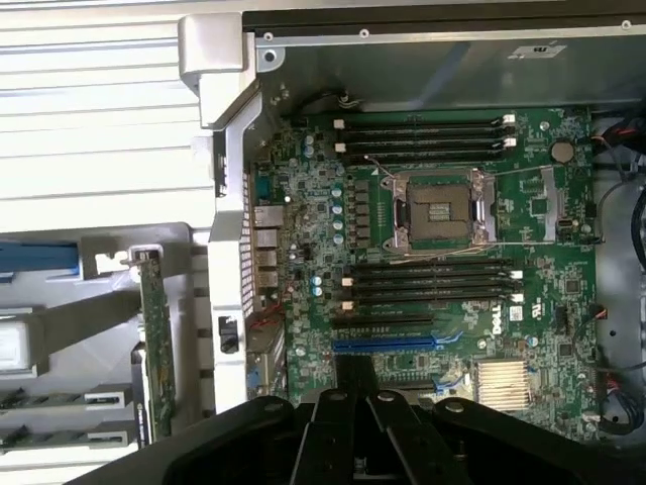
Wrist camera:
Is the spot at (90, 23) or the spot at (254, 279) the nearer one?
[A] the spot at (254, 279)
[B] the spot at (90, 23)
=> [A]
Work out how far the spot at (409, 163) is from the camera's viewpoint.
[A] 35cm
[B] 57cm
=> [A]
Estimate the distance between the camera and the motherboard @ (535, 254).
[A] 140cm
[B] 18cm
[C] 36cm
[D] 71cm
=> [C]
What's the depth to the spot at (418, 226)?
[A] 364cm
[B] 77cm
[C] 35cm
[D] 168cm
=> [C]
